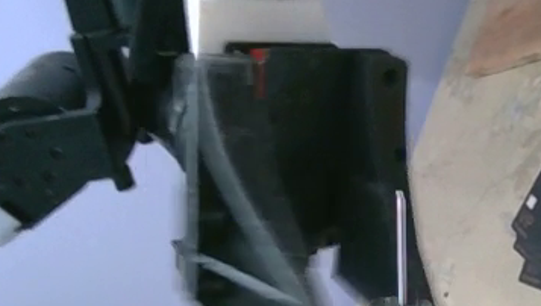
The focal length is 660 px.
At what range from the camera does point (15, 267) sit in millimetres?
775

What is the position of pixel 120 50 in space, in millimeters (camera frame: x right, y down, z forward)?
(-67, -47, 331)

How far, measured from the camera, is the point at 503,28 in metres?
0.620

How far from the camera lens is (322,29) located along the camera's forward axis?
0.275 meters

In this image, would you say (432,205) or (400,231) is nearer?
(400,231)

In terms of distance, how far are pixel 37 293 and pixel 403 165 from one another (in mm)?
621

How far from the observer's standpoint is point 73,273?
78.2 centimetres

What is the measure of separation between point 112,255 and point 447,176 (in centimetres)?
38.7

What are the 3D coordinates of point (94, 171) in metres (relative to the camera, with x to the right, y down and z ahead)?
(-0.080, 0.010, 0.334)

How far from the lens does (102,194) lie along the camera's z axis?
780 mm

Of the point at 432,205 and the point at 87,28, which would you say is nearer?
the point at 87,28

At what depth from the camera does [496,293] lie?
0.483m

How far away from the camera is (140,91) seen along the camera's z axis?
335 mm

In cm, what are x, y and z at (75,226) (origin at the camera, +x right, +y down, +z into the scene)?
(-20.9, 8.2, 77.9)

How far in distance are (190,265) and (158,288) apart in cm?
54.8

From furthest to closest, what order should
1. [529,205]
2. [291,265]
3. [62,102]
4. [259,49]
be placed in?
[529,205] > [62,102] > [259,49] > [291,265]

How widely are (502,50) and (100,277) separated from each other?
50.4cm

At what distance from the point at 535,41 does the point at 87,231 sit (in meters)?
0.521

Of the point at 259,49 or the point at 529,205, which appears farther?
the point at 529,205

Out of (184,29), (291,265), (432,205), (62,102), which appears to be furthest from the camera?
(432,205)

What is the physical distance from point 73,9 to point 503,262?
34.6 cm

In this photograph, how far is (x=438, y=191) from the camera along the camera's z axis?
0.664 meters

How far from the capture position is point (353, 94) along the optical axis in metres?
0.263
